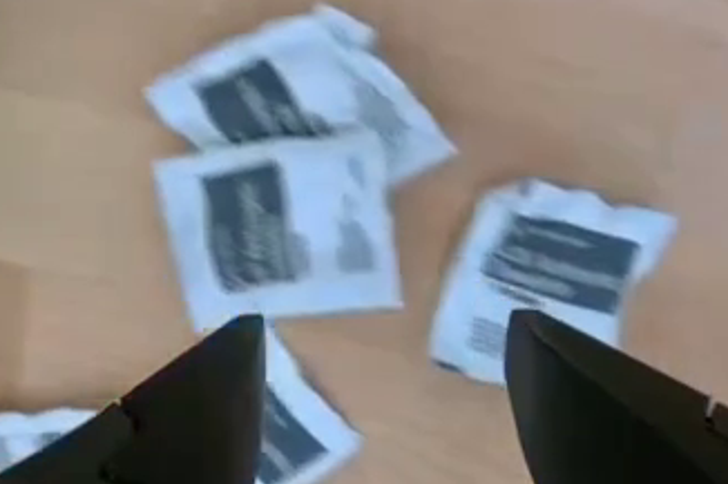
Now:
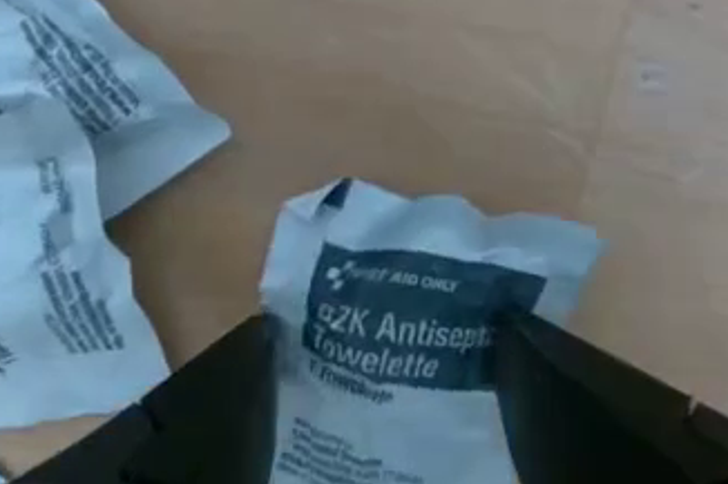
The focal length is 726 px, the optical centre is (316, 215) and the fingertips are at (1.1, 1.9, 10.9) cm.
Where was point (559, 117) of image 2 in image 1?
[647, 151]
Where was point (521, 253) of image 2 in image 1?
[629, 230]
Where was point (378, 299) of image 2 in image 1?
[543, 248]
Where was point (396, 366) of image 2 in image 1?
[548, 287]
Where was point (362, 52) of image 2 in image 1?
[536, 109]
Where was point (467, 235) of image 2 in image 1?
[600, 218]
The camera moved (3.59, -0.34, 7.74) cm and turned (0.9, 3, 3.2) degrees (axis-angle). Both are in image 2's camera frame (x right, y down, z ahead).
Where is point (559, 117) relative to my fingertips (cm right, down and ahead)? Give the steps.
Match in image 1: (647, 151)
Lens distortion: small, but the parallax is too slight for a reliable depth
Estimated depth: about 10.1 cm
Right of the camera = (x - centre x) * depth / focal length = (559 - 316) * 10.1 / 726 = 3.4 cm
Down from the camera = (y - centre y) * depth / focal length = (117 - 215) * 10.1 / 726 = -1.4 cm
Offset = (right, down, depth) - fingertips = (3.4, -1.4, 10.1) - (1.1, 1.9, 10.9) = (2.3, -3.3, -0.8) cm
Between the fingers? no
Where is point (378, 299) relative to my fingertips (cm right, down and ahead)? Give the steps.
Match in image 1: (543, 248)
Lens distortion: small
Without the rotation = (543, 248) rotated by (-0.9, -3, -3.2) degrees = (504, 247)
Disparity in x = 504 - 378 = 126 px
Pixels from centre = 504 - 316 = 188 px
Depth = (focal length * move right - pixels from centre * move ahead) / disparity = (726 * 3.59 - 188 * 7.74) / 126 = (2606.34 - 1455.12) / 126 = 1151.22 / 126 = 9.1 cm
Right of the camera = (x - centre x) * depth / focal length = (378 - 316) * 9.1 / 726 = 0.8 cm
Down from the camera = (y - centre y) * depth / focal length = (299 - 215) * 9.1 / 726 = 1.1 cm
Offset = (right, down, depth) - fingertips = (0.8, 1.1, 9.1) - (1.1, 1.9, 10.9) = (-0.3, -0.8, -1.8) cm
Between the fingers? maybe
